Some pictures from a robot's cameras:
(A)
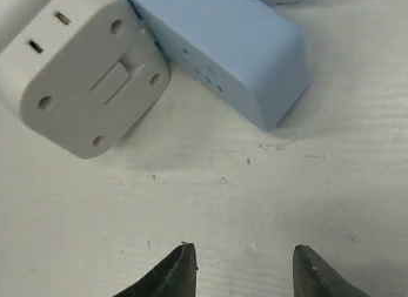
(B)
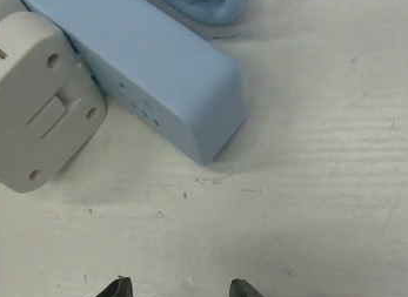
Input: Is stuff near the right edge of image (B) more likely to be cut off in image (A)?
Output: yes
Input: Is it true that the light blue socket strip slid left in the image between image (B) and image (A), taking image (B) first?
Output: no
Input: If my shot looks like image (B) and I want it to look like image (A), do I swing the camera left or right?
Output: left
